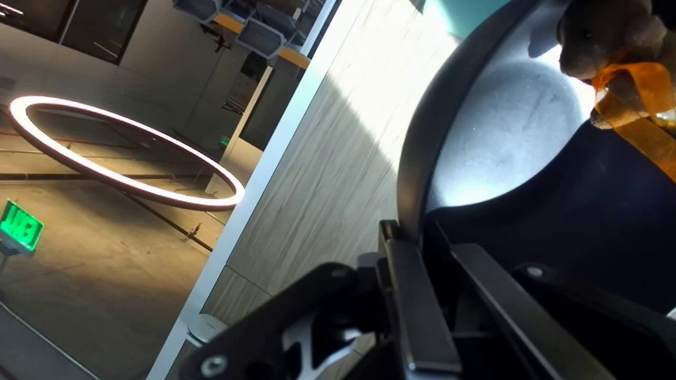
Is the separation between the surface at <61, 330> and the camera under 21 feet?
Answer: yes
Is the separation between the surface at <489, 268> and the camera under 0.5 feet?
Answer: yes
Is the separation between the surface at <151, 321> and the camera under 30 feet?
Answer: yes
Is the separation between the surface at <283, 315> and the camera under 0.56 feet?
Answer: yes
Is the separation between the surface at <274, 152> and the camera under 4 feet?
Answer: no
